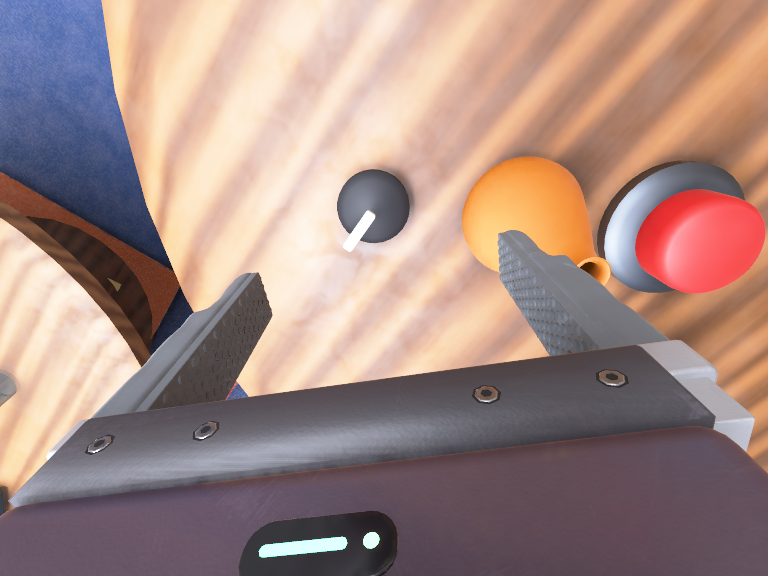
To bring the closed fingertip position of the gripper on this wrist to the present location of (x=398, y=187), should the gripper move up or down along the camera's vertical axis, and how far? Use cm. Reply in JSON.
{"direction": "up", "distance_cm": 6.9}

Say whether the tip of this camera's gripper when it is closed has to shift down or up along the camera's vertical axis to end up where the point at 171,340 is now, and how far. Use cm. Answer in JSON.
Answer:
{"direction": "down", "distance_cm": 2.3}

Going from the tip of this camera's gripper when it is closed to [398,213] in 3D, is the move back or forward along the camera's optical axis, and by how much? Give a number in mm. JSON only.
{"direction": "forward", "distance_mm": 112}

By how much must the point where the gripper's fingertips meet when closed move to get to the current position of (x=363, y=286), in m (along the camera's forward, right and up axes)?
(0.155, -0.016, -0.004)

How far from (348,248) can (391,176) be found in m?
0.062

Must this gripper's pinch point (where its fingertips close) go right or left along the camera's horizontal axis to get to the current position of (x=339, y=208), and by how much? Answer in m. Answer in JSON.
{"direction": "left", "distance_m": 0.032}

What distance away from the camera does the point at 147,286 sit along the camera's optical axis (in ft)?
3.822

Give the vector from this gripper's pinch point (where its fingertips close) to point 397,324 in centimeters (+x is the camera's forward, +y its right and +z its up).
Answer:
(17.0, 1.4, -3.9)

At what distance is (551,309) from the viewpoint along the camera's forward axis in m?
0.120

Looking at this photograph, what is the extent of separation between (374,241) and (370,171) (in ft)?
0.175

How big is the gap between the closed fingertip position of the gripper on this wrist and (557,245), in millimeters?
107

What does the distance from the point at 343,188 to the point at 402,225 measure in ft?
0.173

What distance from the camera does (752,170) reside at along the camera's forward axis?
297 mm

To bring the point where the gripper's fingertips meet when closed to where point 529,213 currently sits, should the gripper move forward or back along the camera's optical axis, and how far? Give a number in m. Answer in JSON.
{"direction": "forward", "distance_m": 0.060}

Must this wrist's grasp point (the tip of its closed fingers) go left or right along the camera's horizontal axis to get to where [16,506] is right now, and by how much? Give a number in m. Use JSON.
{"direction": "left", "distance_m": 0.058}

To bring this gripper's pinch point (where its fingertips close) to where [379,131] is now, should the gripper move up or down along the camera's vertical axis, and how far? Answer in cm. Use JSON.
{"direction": "up", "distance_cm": 10.9}

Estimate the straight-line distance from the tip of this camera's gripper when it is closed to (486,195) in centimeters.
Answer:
13.7

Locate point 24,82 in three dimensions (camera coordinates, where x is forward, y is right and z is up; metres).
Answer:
(0.962, -0.879, 0.502)

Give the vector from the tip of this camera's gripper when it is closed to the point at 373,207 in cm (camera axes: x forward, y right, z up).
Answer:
(10.7, -0.6, 5.4)

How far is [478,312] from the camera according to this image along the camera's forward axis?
35.0 cm
